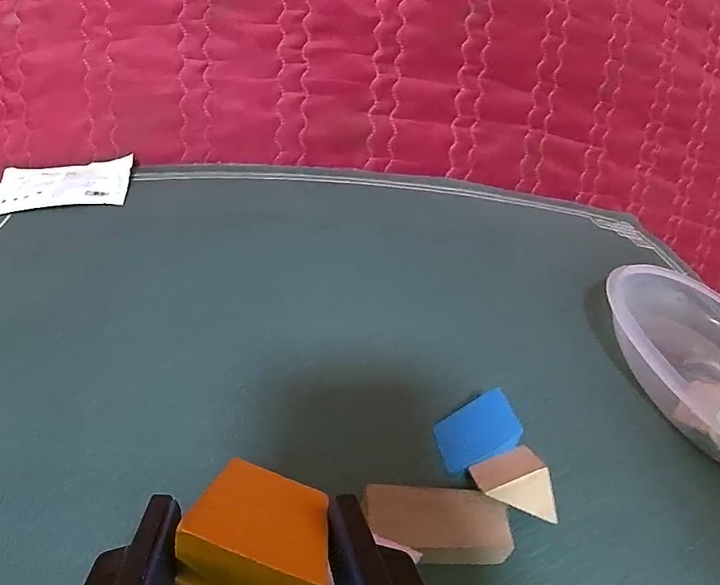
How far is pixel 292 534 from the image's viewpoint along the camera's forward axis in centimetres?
9.6

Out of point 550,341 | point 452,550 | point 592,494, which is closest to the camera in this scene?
point 452,550

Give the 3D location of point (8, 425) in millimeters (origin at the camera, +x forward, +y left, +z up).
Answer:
(180, 159, -57)

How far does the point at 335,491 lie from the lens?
18.9cm

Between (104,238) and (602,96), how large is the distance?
593 millimetres

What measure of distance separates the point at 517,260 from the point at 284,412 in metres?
0.269

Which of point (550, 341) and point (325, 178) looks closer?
point (550, 341)

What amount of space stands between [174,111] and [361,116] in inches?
7.68

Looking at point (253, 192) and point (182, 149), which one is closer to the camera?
point (253, 192)

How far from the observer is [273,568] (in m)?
0.083

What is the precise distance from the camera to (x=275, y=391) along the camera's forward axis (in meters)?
0.232

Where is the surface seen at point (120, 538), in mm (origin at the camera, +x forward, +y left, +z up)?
(149, 85, -89)

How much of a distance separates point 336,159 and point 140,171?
208mm

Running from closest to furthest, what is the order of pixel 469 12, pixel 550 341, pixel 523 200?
pixel 550 341 → pixel 469 12 → pixel 523 200

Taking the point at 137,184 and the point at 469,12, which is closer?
the point at 137,184

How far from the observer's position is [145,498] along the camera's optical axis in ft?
0.550

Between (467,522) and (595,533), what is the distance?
74 mm

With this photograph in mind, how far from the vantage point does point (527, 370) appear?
0.284m

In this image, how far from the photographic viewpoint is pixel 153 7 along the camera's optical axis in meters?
0.411

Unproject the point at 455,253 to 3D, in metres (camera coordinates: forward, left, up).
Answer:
(0.399, -0.077, 0.032)

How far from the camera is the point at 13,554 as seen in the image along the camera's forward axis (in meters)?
0.130

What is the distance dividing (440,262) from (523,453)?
0.205 m

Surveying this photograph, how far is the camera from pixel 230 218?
389mm
